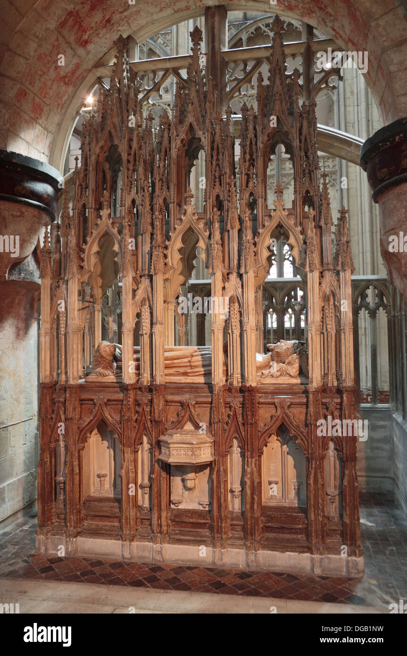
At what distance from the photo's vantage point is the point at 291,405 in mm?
6234

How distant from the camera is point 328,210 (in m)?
6.34

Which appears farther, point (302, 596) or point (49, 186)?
point (49, 186)

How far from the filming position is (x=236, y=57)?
8516mm

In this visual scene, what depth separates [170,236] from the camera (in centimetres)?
678

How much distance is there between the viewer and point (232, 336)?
252 inches

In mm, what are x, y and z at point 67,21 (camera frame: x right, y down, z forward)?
(-2210, -4975, 7605)

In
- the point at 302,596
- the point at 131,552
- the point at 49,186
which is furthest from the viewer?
the point at 49,186

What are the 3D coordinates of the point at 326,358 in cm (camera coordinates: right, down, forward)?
(163, 40, 623)

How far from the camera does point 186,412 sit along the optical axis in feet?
21.2

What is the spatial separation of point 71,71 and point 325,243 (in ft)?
18.2

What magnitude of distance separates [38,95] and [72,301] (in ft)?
12.1

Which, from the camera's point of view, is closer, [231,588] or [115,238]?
[231,588]

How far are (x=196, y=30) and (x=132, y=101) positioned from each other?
1545 millimetres

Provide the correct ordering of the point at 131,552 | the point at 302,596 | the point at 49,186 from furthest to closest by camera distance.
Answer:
the point at 49,186
the point at 131,552
the point at 302,596

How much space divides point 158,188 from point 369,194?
34.4 ft

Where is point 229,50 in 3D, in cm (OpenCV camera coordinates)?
(47, -501, 848)

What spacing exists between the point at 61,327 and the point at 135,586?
11.8ft

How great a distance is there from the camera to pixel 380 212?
22.0 ft

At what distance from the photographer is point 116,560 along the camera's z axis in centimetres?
645

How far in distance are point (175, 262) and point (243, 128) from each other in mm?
2193

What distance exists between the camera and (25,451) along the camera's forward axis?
8.48 meters

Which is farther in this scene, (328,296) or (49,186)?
(49,186)
